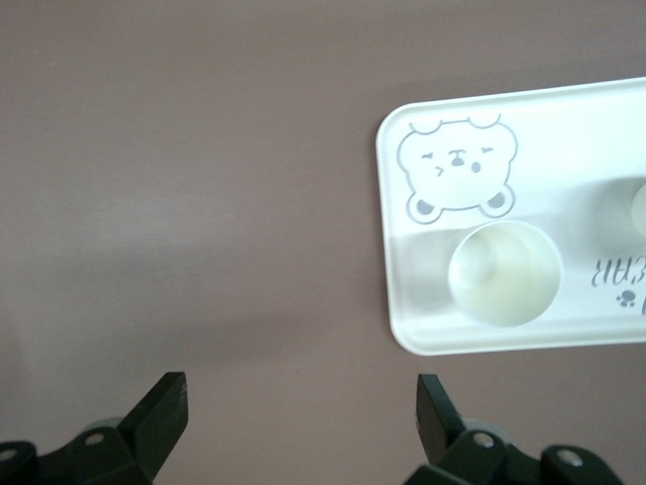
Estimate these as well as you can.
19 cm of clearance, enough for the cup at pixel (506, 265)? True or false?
true

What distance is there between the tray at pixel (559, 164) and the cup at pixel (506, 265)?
Looks like 3.9 in.

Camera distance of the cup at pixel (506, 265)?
Depth: 13.6 in.

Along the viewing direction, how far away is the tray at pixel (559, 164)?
13.2 in or so.

